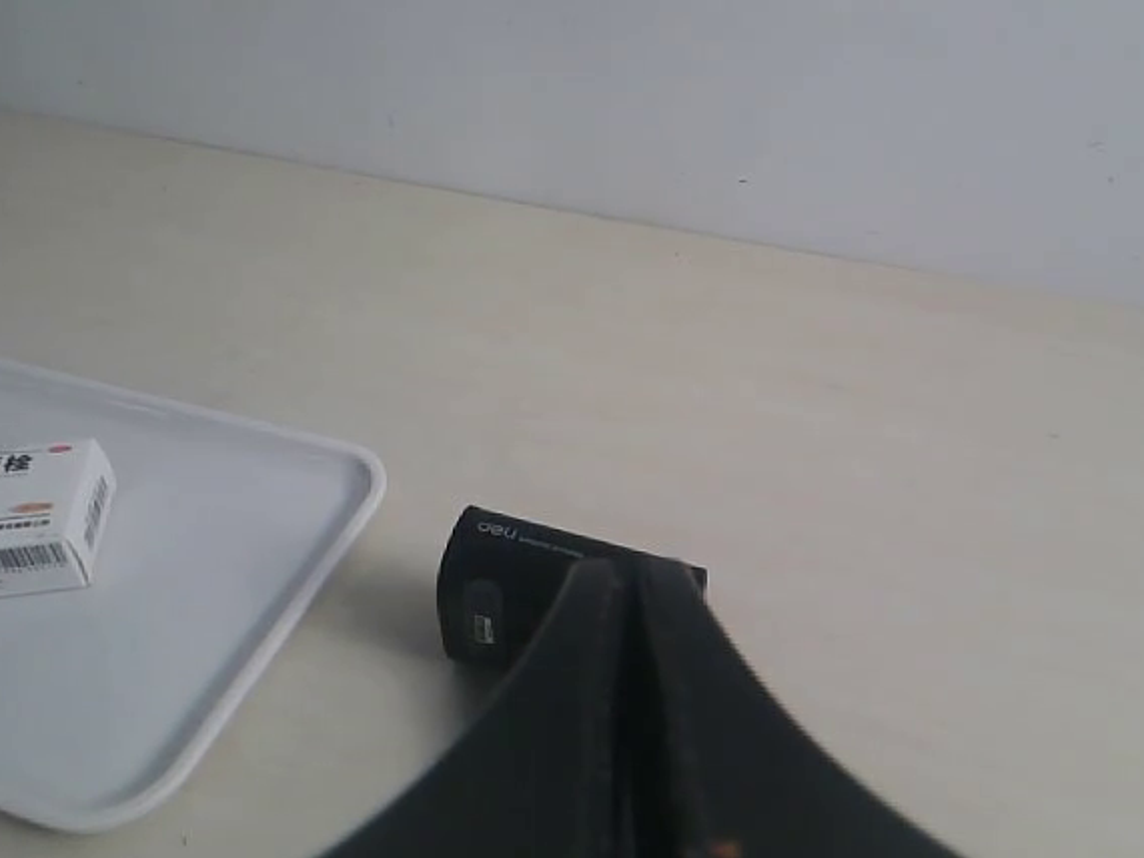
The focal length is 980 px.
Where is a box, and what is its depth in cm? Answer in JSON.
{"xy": [51, 492], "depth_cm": 40.7}
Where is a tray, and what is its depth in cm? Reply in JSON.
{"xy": [117, 678], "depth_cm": 37.5}
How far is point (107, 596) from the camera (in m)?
0.41
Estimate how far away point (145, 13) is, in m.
0.68
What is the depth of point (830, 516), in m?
0.46
